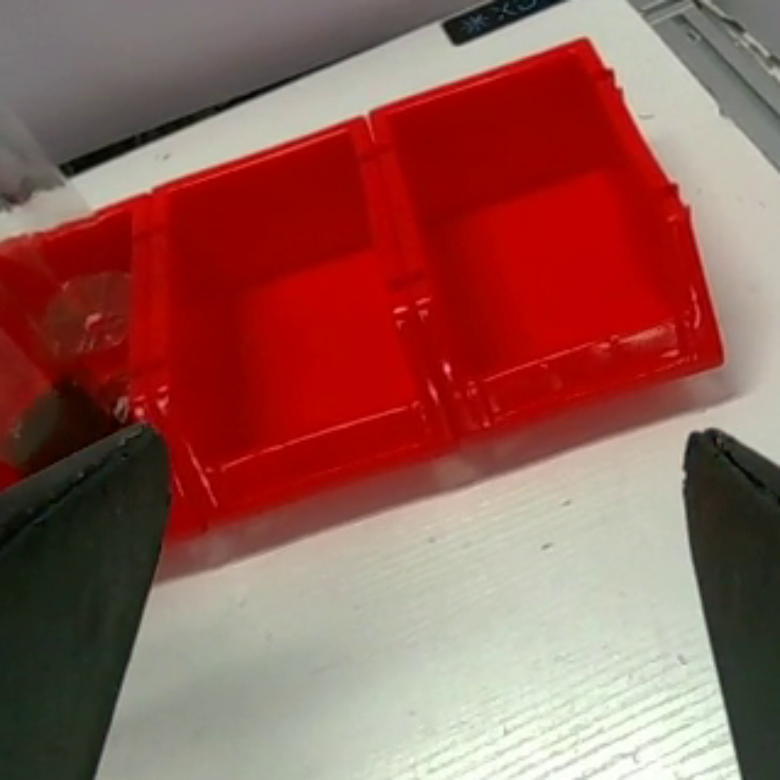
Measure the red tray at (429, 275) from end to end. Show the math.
Real span: about 25.1 cm
Edges: (128, 379), (675, 194)
Apparent span = sqrt((675 - 128)^2 + (379 - 194)^2) = 577 px
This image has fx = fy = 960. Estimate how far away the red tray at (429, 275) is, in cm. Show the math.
Depth = focal length * real span / apparent span = 960 * 25.1 / 577 = 41.8 cm
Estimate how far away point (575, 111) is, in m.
0.501
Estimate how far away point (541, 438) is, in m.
0.441
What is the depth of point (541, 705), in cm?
37.0
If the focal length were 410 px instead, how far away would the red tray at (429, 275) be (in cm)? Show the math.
Depth = focal length * real span / apparent span = 410 * 25.1 / 577 = 17.8 cm
